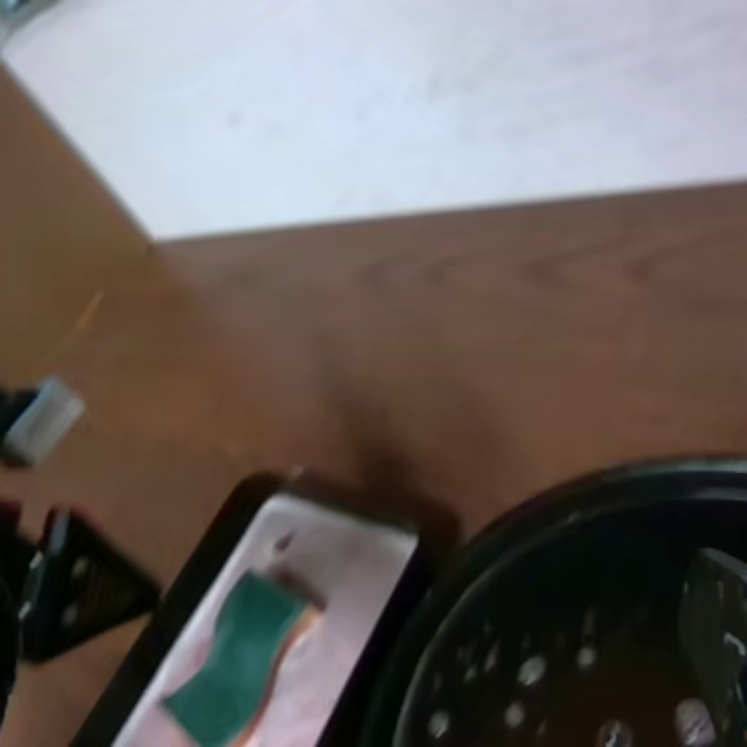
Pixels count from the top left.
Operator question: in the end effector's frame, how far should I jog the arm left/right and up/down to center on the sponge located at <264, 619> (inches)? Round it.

It's 2in left and 11in down.

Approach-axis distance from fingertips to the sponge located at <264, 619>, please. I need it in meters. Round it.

0.29m ahead.

